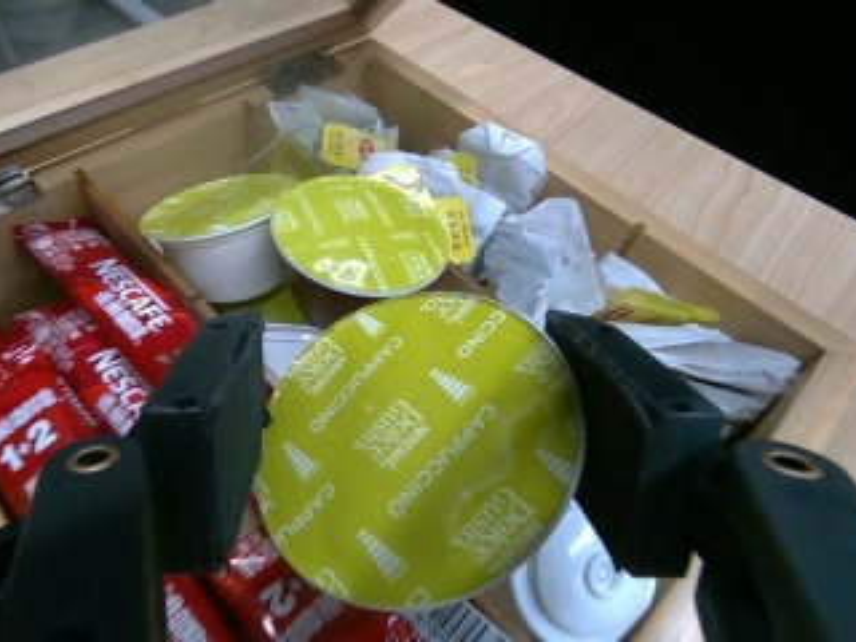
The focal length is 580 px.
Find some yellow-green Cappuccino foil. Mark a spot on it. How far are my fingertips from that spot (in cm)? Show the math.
Where the fingertips would meet: pixel (394, 360), depth ≈ 11.4 cm
Yellow-green Cappuccino foil: pixel (426, 434), depth ≈ 8.1 cm
Forward = object depth − fingertip depth = 8.1 − 11.4 = -3.3 cm
Right of the fingertips ≈ 0.2 cm
Down from the fingertips ≈ 0.8 cm
Distance = √(forward² + right² + down²) = √((-3.3)² + 0.2² + 0.8²) = 3.4 cm
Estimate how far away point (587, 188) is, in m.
0.21
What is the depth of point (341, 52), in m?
0.25
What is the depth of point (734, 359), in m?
0.17
